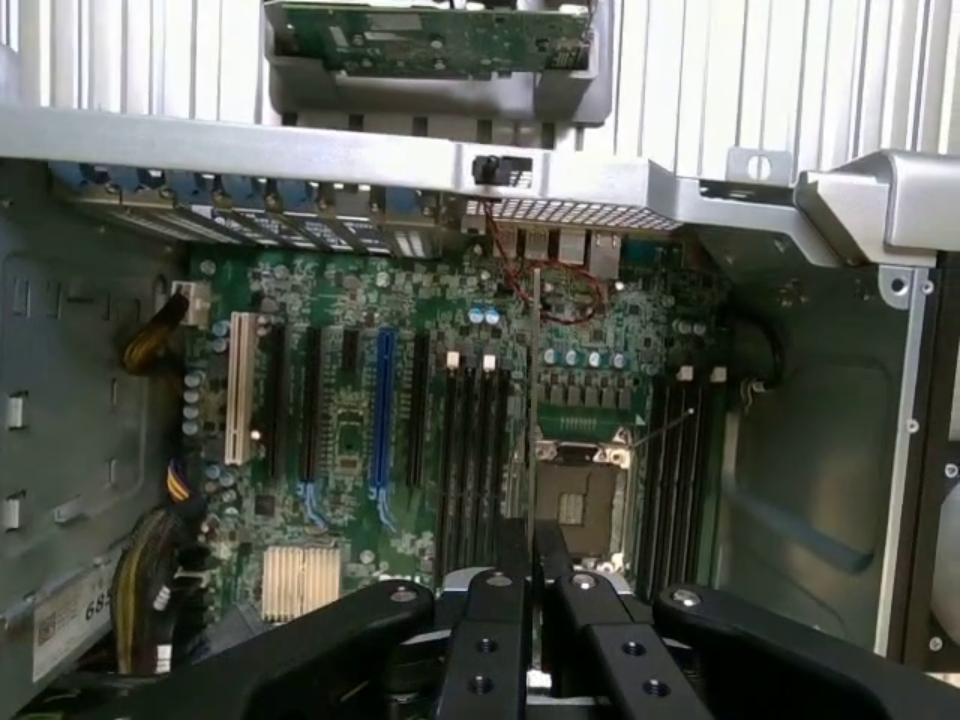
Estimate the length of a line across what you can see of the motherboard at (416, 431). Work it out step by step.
Actual size: about 27.9 cm
Edge pixels: (183, 435), (657, 427)
Size in the image = sqrt((657 - 183)^2 + (435 - 427)^2) = 474 px
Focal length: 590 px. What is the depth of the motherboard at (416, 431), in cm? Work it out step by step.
Distance = focal length * actual size / size in the image = 590 * 27.9 / 474 = 34.7 cm
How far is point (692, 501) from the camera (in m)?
0.361
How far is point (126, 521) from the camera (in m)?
0.303
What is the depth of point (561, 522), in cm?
35.6
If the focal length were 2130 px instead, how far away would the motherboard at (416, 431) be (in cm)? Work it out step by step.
Distance = focal length * actual size / size in the image = 2130 * 27.9 / 474 = 125.4 cm
